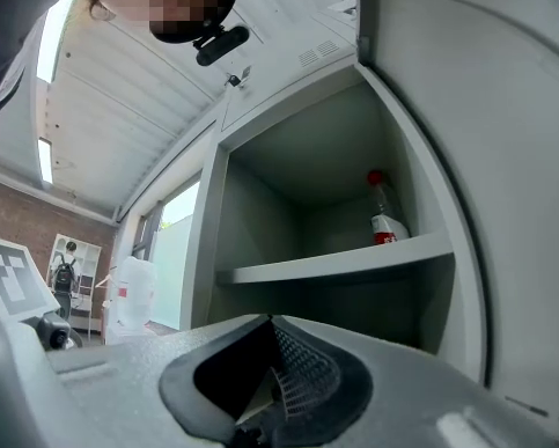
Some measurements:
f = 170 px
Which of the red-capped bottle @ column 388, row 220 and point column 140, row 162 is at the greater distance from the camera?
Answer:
Point column 140, row 162
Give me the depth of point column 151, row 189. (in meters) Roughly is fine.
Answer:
2.29 m
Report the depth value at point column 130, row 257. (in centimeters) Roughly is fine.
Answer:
95 cm
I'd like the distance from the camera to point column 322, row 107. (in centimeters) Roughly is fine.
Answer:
24 cm
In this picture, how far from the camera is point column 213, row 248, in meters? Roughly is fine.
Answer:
0.23 m
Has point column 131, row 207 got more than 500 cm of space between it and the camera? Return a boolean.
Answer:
False
